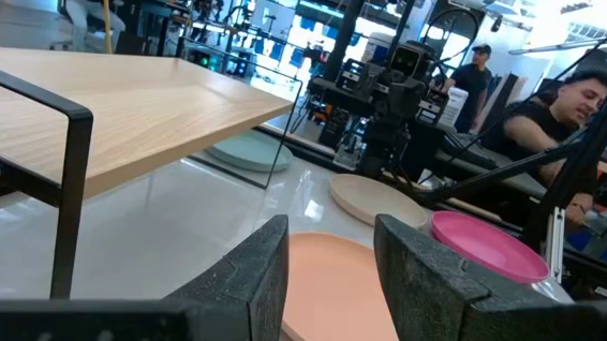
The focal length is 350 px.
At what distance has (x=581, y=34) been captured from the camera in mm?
3914

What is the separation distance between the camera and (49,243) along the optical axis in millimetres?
308

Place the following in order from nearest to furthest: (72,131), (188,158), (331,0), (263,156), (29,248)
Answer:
(72,131)
(29,248)
(188,158)
(263,156)
(331,0)

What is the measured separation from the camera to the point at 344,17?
3.533ft

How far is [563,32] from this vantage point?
12.985ft

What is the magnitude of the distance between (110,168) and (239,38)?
163.61 inches

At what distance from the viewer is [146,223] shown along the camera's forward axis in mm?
383

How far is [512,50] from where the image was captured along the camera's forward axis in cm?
401.7

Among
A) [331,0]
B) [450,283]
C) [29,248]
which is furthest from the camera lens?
[331,0]

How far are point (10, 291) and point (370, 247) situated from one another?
0.404 meters

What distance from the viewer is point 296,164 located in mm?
735

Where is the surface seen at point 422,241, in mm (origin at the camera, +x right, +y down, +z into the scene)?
(28, 17, 81)

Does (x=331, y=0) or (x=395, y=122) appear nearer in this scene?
(x=395, y=122)

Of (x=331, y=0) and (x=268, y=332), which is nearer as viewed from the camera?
(x=268, y=332)

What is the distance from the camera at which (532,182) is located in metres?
1.007

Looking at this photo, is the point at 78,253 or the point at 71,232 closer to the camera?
the point at 71,232

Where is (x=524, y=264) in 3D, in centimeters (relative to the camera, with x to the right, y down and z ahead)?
(37.9, 16.1, 59.2)

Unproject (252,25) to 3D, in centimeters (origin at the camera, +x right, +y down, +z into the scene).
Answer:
(-58.9, -167.7, 399.9)

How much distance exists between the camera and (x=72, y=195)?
14.4 centimetres

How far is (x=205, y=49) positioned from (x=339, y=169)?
3600 millimetres

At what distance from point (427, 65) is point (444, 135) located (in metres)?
0.503

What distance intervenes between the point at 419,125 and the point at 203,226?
81.5 cm

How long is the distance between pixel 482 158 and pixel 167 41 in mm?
3698
